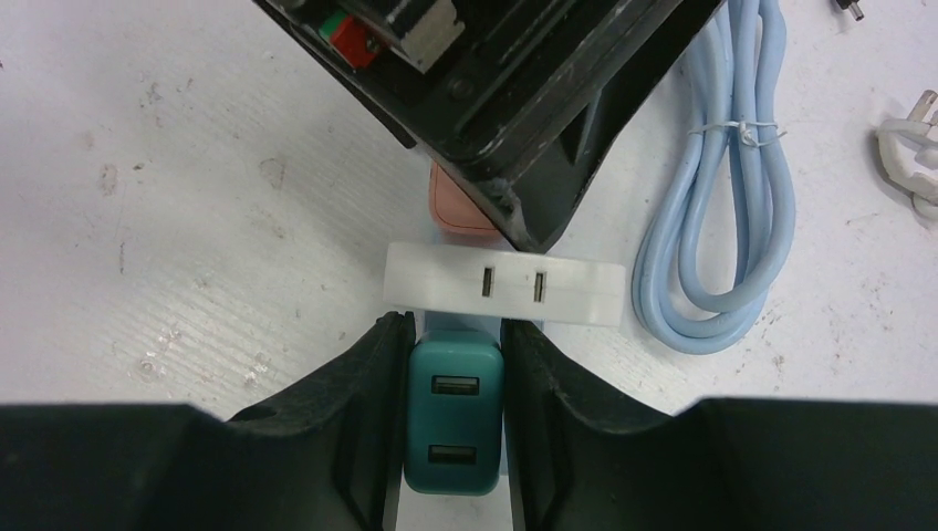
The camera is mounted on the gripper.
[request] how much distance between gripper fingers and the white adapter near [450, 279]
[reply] 1.5 in
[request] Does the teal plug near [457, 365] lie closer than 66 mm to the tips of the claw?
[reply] yes
